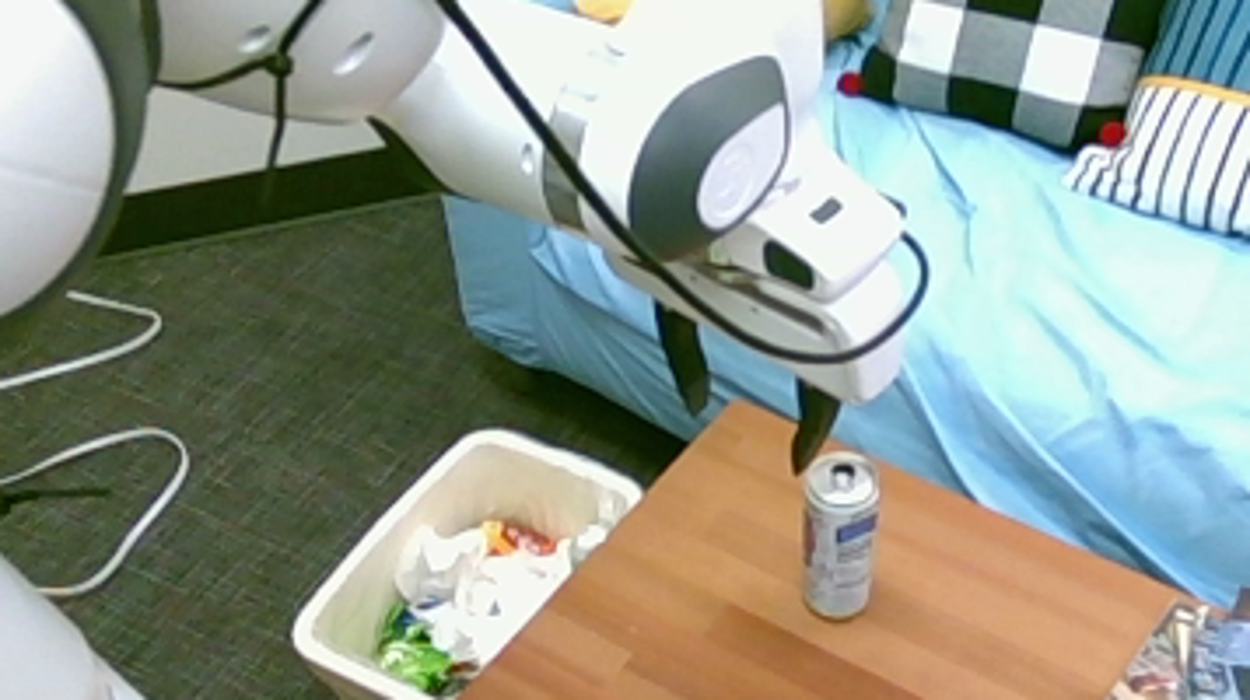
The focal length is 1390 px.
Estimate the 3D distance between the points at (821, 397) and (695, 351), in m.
0.10
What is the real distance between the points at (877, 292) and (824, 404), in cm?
10.9
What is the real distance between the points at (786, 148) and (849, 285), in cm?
9.8
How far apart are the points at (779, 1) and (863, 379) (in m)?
0.21
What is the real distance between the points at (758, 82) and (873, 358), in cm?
18.5
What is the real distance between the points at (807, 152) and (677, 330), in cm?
18.9
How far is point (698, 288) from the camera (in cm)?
81.3
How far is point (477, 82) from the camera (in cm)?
62.9
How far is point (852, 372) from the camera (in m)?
0.76
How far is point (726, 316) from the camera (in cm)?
81.1
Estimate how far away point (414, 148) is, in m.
0.65
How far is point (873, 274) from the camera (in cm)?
73.5
